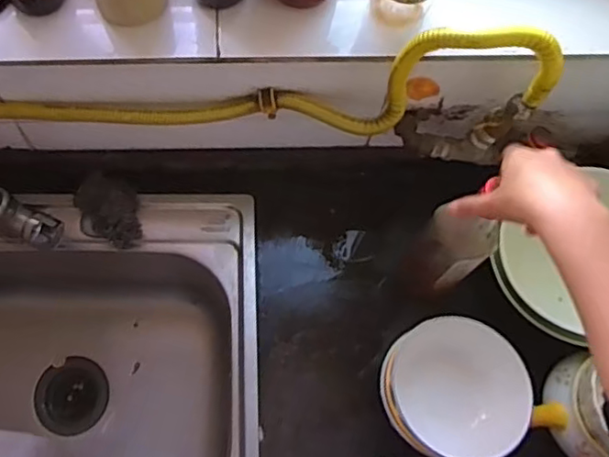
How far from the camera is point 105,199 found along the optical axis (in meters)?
0.748

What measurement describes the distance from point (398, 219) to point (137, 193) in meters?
0.359

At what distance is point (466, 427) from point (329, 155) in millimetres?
365

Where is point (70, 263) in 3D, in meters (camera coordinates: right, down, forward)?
(-0.378, 0.057, 0.920)

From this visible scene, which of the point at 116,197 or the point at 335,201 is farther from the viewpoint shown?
the point at 335,201

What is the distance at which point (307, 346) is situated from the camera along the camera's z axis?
760mm

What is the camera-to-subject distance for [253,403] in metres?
0.723

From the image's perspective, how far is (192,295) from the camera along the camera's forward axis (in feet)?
3.114

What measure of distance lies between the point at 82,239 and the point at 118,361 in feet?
0.769

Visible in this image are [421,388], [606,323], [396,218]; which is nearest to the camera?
[606,323]

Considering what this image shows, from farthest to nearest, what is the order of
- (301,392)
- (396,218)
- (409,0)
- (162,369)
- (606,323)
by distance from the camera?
(162,369), (396,218), (301,392), (409,0), (606,323)

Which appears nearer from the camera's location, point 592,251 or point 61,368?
point 592,251

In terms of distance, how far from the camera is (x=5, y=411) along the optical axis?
0.863 metres

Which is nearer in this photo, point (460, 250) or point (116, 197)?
point (460, 250)

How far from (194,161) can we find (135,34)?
0.744 feet

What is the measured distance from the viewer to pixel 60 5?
608mm

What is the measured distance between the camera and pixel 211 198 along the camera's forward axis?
2.695 ft

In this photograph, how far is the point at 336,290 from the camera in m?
0.789

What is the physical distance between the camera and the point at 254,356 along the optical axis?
744 millimetres

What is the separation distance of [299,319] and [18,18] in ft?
1.601

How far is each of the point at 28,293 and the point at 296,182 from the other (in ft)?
1.516

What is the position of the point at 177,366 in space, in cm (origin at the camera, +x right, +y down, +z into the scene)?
(-20.0, 21.2, 92.3)

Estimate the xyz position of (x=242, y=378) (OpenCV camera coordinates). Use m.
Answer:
(-0.079, 0.181, 0.737)
